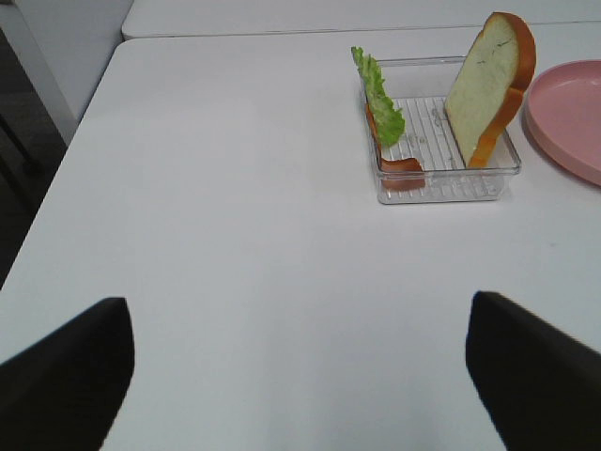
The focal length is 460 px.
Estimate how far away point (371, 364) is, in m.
0.36
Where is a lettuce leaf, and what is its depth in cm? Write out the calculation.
Pixel: (389, 119)
Edge pixels: (368, 55), (396, 143)
Span in the image = sqrt((396 - 368)^2 + (143 - 55)^2) = 92 px
Physical span: about 10.5 cm
Distance from the camera = focal length * physical span / span in the image = 460 * 10.5 / 92 = 52.5 cm
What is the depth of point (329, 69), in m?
0.63
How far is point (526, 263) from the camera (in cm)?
42.0
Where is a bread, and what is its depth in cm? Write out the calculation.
Pixel: (483, 102)
Edge pixels: (460, 149), (522, 20)
Span in the image = sqrt((522 - 460)^2 + (149 - 20)^2) = 143 px
Physical span: about 13.7 cm
Distance from the camera = focal length * physical span / span in the image = 460 * 13.7 / 143 = 44.1 cm
